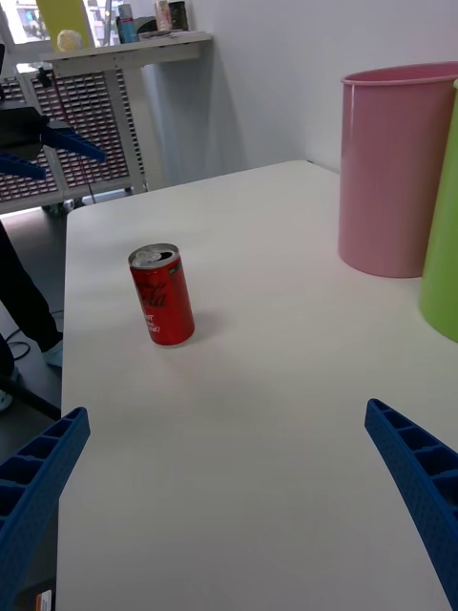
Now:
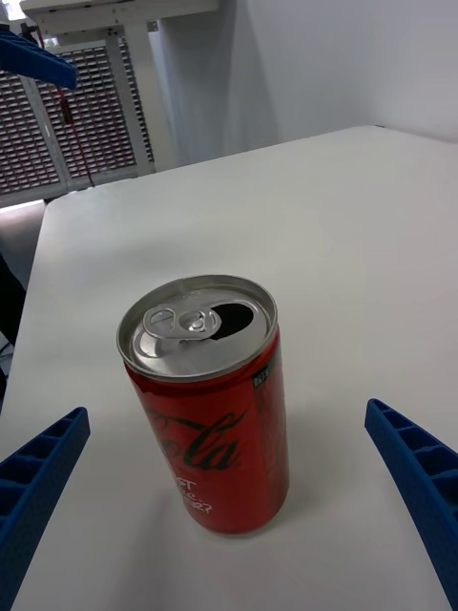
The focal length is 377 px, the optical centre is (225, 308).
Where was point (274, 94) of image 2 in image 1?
[242, 129]
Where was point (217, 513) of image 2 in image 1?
[162, 331]
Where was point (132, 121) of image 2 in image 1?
[126, 139]
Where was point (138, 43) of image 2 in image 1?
[134, 82]
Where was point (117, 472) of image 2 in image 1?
[123, 333]
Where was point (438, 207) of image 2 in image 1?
[314, 220]
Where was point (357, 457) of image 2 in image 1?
[225, 325]
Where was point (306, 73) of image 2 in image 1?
[263, 116]
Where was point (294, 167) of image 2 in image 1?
[239, 191]
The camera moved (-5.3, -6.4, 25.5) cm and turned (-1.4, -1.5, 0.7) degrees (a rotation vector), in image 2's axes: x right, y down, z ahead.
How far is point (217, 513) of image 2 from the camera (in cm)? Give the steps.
Same point in image 1: (162, 331)
Lens distortion: small
Without the rotation = (162, 331) rotated by (1.4, 1.5, -0.7) degrees = (172, 322)
Disparity in y = 322 - 513 = -191 px
Pixels from centre = 322 - 308 = 14 px
Depth = (focal length * move down - pixels from centre * move ahead) / disparity = (377 * (-6.4) - 14 * 25.5) / (-191) = (-2412.8 - 357) / (-191) = -2769.8 / (-191) = 14.5 cm
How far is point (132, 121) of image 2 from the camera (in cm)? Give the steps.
Same point in image 1: (126, 139)
Lens distortion: small
Without the rotation = (126, 139) rotated by (1.4, 1.5, -0.7) degrees = (133, 130)
Disparity in y = 130 - 121 = 9 px, too small to triangulate
Estimated depth ~ 260.4 cm
